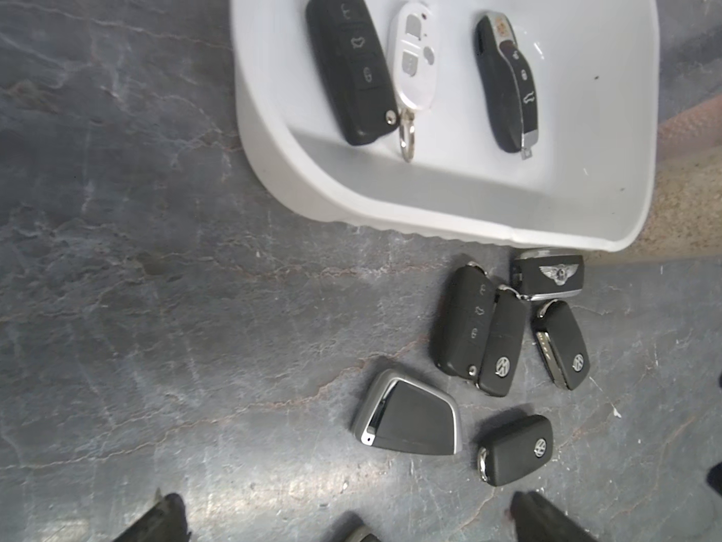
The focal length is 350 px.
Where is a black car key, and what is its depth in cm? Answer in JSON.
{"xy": [347, 48], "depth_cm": 16.3}
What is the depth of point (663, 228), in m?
0.223
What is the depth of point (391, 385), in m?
0.189
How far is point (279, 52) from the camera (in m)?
0.164
